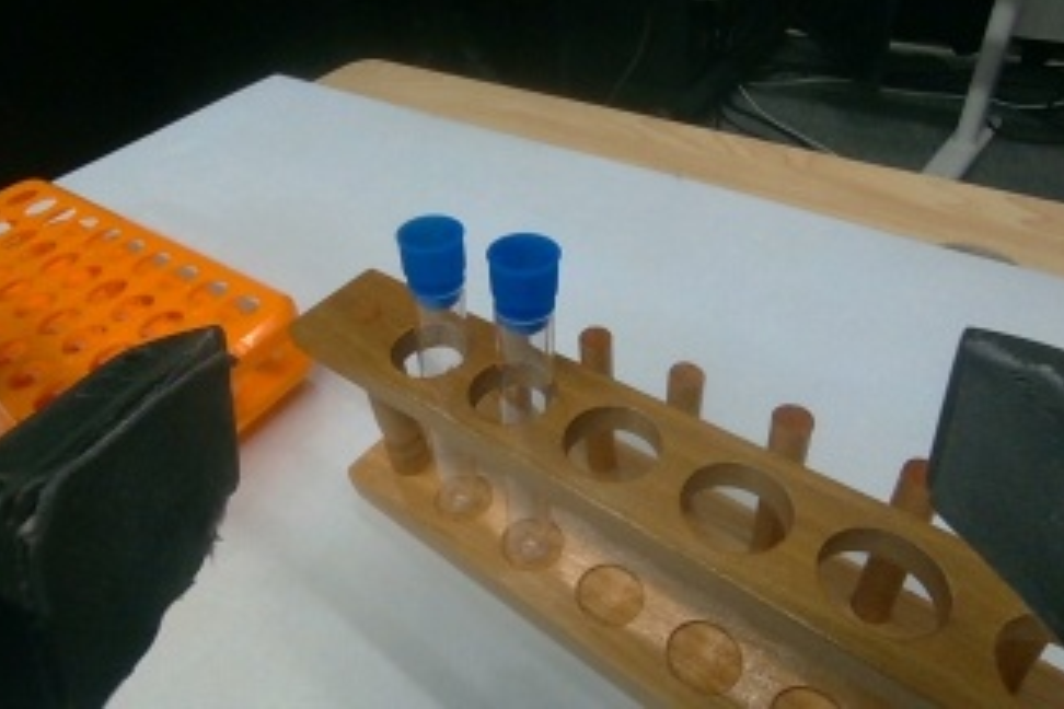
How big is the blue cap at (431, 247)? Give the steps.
Physical size: about 2.2 cm
Edge pixels: (427, 215), (439, 306)
Apparent size = sqrt((439 - 427)^2 + (306 - 215)^2) = 92 px
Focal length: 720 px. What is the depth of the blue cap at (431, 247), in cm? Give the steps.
Distance from the camera = focal length * physical size / apparent size = 720 * 2.2 / 92 = 17.2 cm
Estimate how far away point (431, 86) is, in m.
0.61
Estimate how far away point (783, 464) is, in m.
0.15
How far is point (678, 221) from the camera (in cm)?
37.9
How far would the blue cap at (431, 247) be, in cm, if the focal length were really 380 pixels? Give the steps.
Distance from the camera = focal length * physical size / apparent size = 380 * 2.2 / 92 = 9.1 cm
